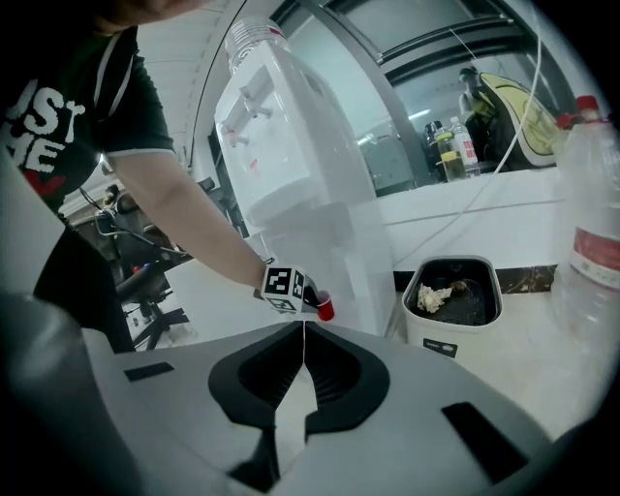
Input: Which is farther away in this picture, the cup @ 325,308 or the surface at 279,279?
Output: the cup @ 325,308
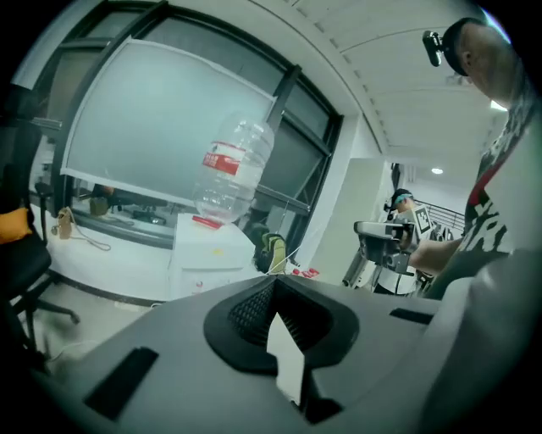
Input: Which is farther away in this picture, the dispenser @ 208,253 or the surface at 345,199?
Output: the surface at 345,199
